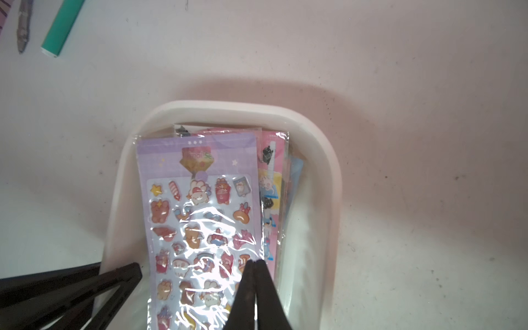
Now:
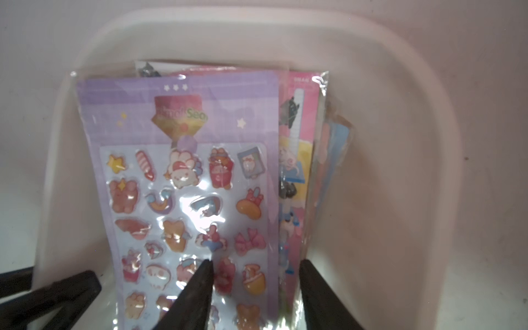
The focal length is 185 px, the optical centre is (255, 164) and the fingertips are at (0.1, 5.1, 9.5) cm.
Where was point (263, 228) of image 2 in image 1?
[251, 229]
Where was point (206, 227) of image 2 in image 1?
[213, 231]
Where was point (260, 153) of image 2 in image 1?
[247, 180]
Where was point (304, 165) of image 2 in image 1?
[277, 187]
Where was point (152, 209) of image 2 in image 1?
[178, 219]
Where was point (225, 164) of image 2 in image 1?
[225, 188]
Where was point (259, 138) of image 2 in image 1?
[246, 171]
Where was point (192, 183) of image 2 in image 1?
[204, 201]
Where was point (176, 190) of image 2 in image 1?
[194, 206]
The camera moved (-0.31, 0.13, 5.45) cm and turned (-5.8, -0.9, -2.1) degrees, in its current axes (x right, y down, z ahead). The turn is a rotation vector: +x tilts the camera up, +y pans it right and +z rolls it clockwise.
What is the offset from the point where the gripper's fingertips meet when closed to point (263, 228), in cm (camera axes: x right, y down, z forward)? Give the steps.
Match in image 1: (251, 229)
Lens distortion: small, but non-square pixels can throw off triangulation
Depth by eye ≈ 9.9 cm
Right of the camera ≈ 0.4 cm
Down from the camera ≈ 3.2 cm
From the fingertips = (right, down, depth) − fingertips = (0.4, 3.2, 9.9) − (0.1, 5.1, 9.5) = (0.3, -1.9, 0.4) cm
Between the fingers? maybe
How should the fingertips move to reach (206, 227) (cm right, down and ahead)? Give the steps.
Match in image 1: (213, 231)
Lens distortion: small, but non-square pixels can throw off triangulation
Depth by eye ≈ 10.0 cm
Right of the camera ≈ -2.7 cm
Down from the camera ≈ 3.2 cm
From the fingertips = (right, down, depth) − fingertips = (-2.7, 3.2, 10.0) − (0.1, 5.1, 9.5) = (-2.8, -1.9, 0.5) cm
Between the fingers? maybe
